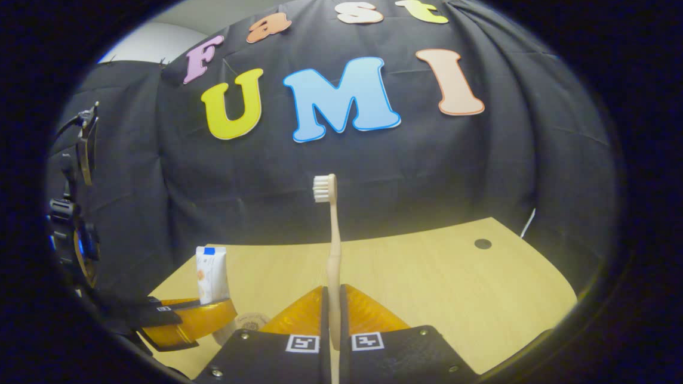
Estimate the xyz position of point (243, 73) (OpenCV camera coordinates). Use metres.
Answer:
(-0.394, -0.568, 0.574)

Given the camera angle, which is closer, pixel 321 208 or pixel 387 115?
pixel 387 115

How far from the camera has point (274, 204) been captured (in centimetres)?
68.7

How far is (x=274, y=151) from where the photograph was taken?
640mm

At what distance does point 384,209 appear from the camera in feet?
2.085

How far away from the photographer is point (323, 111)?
0.588m

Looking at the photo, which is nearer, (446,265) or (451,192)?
(446,265)

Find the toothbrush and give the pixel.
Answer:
[333,241]

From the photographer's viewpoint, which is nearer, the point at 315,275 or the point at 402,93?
the point at 315,275

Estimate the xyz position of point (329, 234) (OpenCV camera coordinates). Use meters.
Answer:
(-0.044, 0.174, 0.685)

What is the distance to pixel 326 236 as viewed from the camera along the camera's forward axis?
2.256ft

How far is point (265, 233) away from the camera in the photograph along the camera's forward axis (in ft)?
2.361

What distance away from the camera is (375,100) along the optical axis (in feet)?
1.812

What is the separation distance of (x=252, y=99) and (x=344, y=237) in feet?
2.252

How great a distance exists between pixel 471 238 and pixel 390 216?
0.967 ft

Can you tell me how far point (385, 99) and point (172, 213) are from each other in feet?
3.460

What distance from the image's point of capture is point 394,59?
500 millimetres

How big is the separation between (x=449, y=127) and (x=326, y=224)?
0.574 meters
